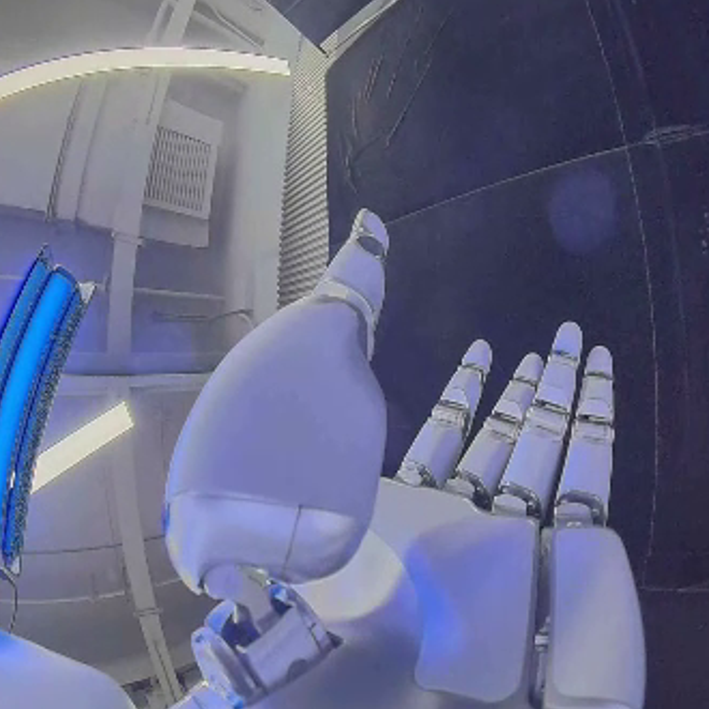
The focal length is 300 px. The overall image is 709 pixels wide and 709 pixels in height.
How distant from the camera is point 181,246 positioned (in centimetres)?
183.3

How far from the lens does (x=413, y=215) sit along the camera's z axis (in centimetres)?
84.3

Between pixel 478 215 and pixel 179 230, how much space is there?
1.978 metres

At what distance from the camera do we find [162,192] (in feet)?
5.495

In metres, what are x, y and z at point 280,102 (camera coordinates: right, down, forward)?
(-0.545, -1.371, 1.679)

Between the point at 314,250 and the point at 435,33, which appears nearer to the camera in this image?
the point at 435,33

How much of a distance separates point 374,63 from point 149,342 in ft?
6.245

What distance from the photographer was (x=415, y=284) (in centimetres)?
85.0

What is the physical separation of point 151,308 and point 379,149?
1.718 meters

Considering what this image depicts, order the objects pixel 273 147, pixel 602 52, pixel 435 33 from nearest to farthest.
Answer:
pixel 602 52 < pixel 435 33 < pixel 273 147

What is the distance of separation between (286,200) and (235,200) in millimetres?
619

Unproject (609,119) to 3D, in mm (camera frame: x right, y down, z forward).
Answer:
(536, -390, 382)

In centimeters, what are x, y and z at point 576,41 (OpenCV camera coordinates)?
(51.4, -58.0, 39.0)

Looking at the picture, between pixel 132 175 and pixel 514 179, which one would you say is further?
pixel 132 175

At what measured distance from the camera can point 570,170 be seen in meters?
0.475

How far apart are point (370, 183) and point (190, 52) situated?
1152mm

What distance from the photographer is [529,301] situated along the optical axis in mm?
582

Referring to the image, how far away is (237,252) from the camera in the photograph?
78.35 inches

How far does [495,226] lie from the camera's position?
2.091 feet

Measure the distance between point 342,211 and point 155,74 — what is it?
5.288ft

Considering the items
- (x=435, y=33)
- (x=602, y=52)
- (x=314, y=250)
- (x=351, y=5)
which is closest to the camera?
(x=602, y=52)

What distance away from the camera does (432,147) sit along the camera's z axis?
30.26 inches
